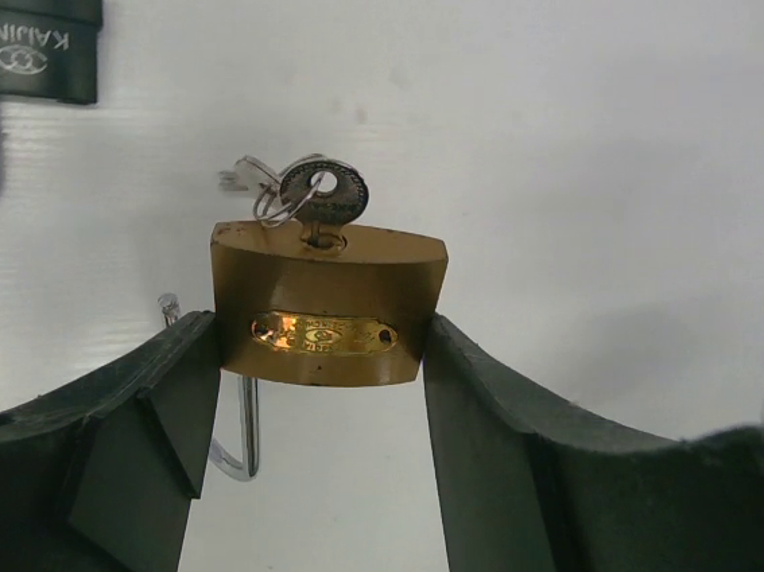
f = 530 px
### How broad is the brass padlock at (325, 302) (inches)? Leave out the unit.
2.2

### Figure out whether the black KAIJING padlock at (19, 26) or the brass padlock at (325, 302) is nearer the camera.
brass padlock

